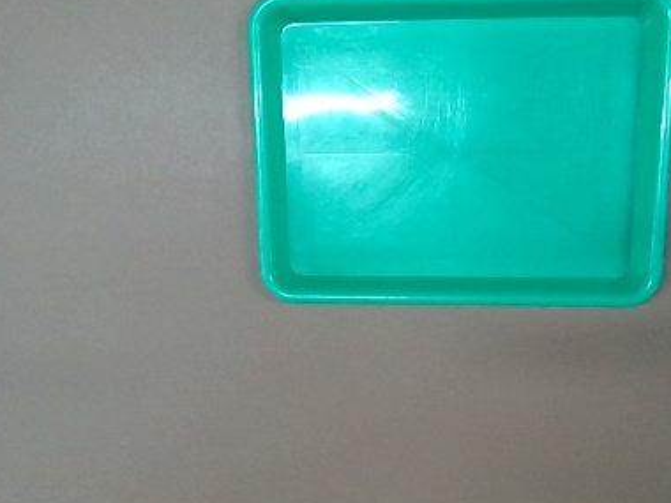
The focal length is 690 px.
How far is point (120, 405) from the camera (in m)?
0.655
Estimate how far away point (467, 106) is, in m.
0.569
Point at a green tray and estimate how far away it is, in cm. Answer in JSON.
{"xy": [463, 140], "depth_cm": 57.5}
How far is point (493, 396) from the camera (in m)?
0.623
